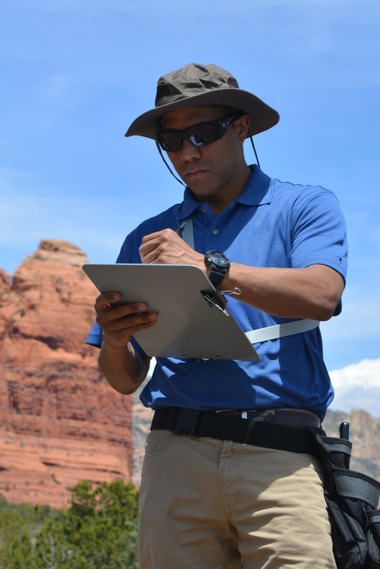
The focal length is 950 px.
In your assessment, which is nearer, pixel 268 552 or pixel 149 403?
pixel 268 552

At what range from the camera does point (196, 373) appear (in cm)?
290

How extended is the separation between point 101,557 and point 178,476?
87.2ft

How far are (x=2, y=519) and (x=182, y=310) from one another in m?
43.1

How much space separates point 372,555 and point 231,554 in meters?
0.42

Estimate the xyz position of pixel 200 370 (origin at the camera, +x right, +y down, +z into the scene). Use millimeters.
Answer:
(31, 265, 2900)

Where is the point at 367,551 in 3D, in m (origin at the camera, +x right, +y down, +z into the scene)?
(0.51, 0.76, 2.65)

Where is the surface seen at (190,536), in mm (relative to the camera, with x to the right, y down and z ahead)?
(0, 740, 2748)

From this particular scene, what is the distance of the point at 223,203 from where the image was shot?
3.11 meters

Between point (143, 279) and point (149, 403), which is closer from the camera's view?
point (143, 279)

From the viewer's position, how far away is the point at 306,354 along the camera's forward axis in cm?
286

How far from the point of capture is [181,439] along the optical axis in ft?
9.34

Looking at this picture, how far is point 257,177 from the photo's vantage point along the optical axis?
3.10 meters

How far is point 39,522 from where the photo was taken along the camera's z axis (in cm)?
4948

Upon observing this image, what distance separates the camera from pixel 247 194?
9.98 feet

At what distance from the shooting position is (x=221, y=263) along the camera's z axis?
256cm

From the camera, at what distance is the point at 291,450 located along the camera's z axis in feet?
8.90

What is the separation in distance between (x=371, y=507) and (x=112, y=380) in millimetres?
985

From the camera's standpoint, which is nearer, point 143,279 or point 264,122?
point 143,279

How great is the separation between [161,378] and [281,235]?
599 millimetres

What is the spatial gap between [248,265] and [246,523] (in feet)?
2.51
